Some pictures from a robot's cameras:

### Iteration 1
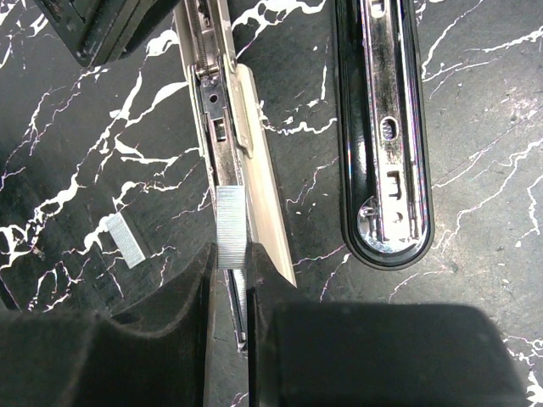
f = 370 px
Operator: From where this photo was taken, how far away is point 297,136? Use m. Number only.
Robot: 0.193
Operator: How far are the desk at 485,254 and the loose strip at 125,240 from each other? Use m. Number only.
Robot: 0.185

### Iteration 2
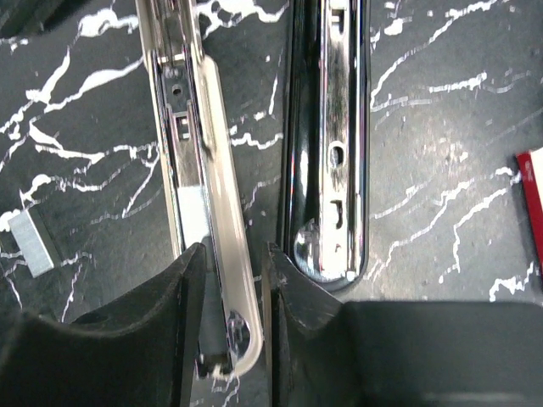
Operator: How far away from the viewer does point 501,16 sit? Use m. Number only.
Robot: 0.178

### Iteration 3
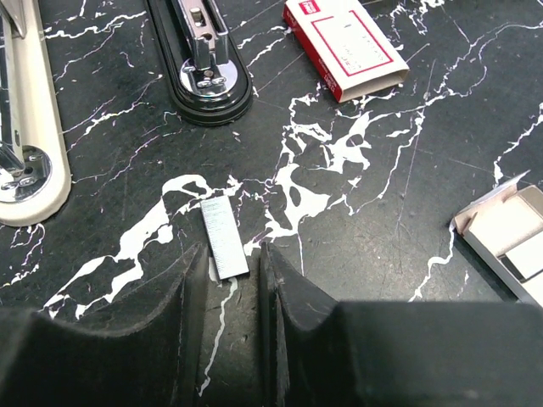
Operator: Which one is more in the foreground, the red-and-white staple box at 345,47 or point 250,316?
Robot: point 250,316
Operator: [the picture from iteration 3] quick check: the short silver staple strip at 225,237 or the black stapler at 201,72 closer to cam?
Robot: short silver staple strip
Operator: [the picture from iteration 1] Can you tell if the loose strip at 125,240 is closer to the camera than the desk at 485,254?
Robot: No
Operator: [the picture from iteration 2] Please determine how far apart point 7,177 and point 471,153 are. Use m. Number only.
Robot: 0.231
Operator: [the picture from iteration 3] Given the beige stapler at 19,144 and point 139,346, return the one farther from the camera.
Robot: beige stapler at 19,144
